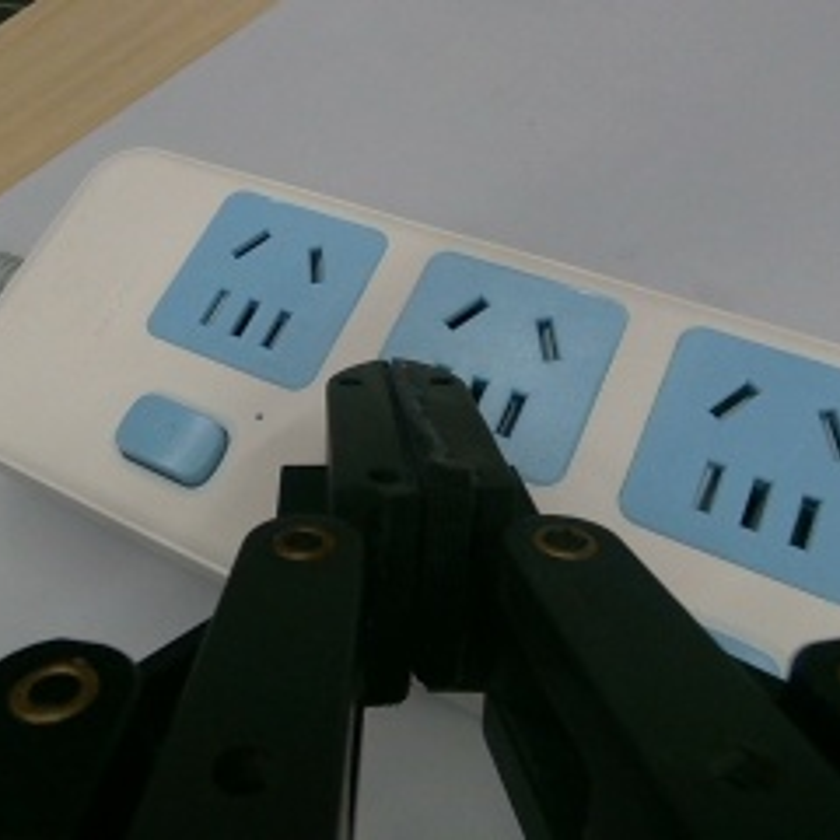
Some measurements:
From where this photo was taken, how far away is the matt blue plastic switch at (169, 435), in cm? 12.3 cm.
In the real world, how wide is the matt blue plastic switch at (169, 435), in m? 0.011 m.
